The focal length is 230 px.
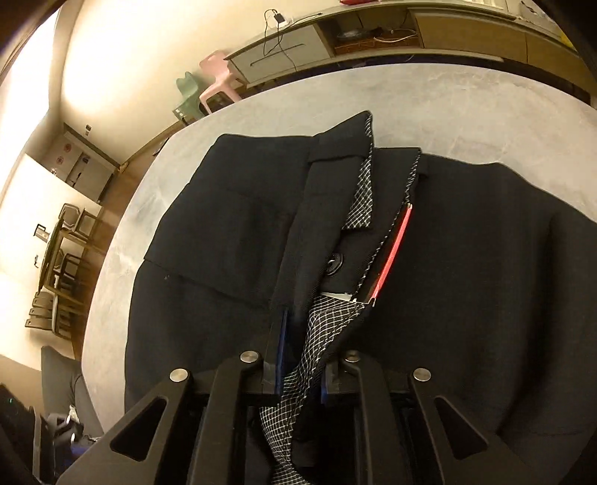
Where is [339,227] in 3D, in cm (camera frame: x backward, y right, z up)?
(-12.6, 2.3, 1.4)

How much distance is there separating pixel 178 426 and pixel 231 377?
0.086ft

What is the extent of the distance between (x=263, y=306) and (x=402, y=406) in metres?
0.106

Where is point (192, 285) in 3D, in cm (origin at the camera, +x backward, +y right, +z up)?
(-16.6, -8.3, -2.6)

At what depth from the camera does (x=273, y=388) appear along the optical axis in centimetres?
6.8

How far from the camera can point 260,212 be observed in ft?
0.577

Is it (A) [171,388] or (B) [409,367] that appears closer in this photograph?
(A) [171,388]

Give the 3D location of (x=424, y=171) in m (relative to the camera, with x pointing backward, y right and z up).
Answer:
(-0.137, 0.088, 0.057)

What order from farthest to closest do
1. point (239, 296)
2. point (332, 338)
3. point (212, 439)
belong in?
point (239, 296) > point (332, 338) > point (212, 439)

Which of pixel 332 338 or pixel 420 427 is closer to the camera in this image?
pixel 420 427

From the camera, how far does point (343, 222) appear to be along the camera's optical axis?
4.98 inches

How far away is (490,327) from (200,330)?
0.186m

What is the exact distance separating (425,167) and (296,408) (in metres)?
0.166

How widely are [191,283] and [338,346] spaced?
0.129m

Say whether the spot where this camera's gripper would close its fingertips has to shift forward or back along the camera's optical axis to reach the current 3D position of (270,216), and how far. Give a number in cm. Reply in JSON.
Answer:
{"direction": "forward", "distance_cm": 4.3}

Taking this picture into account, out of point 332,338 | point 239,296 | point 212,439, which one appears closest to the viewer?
point 212,439

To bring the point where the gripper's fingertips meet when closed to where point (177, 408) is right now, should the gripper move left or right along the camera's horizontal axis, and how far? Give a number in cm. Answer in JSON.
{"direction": "left", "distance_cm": 3.8}

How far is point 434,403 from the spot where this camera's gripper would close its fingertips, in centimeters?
8.9

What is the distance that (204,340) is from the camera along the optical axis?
148 millimetres

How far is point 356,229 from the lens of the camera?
0.402 ft

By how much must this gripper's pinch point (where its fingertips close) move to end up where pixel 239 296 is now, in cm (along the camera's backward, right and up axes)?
(-2.6, -4.2, 0.6)

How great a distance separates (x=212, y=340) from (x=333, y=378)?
106 millimetres

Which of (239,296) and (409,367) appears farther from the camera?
(239,296)

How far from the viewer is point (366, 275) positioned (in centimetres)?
10.9

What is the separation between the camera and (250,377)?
0.238 feet

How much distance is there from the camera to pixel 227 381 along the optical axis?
0.214 feet

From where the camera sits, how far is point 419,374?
2.67 inches
